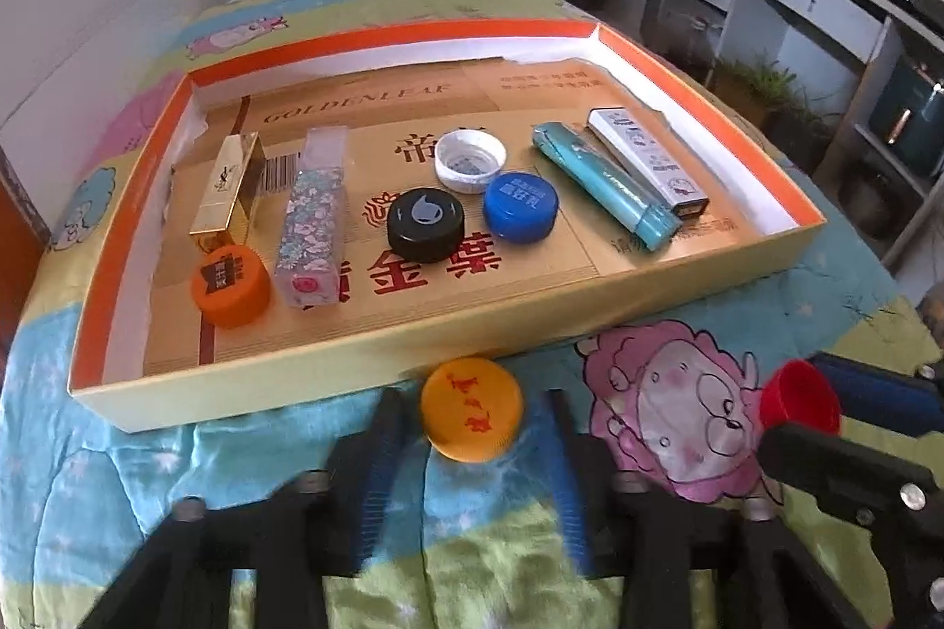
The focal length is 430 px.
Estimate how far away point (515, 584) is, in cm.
9.4
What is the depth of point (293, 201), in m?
0.143
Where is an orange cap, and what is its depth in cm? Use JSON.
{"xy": [232, 284], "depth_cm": 13.0}
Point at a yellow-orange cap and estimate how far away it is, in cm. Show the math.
Position in the image: (474, 408)
Edge pixels: (472, 356), (472, 463)
Size in pixels = 463 − 356 = 107 px
Real size ≈ 3.0 cm
Distance = focal length × real size / size in pixels = 430 × 3.0 / 107 = 12.1 cm
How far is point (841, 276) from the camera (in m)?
0.172
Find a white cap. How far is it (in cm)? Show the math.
Position in the image: (470, 156)
Edge pixels: (434, 159), (504, 164)
Size in pixels = √((504 − 434)² + (164 − 159)²) = 70 px
Real size ≈ 3.0 cm
Distance = focal length × real size / size in pixels = 430 × 3.0 / 70 = 18.4 cm
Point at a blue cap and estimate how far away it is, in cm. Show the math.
Position in the image: (520, 204)
Edge pixels: (482, 195), (556, 219)
Size in pixels = √((556 − 482)² + (219 − 195)²) = 78 px
Real size ≈ 3.0 cm
Distance = focal length × real size / size in pixels = 430 × 3.0 / 78 = 16.5 cm
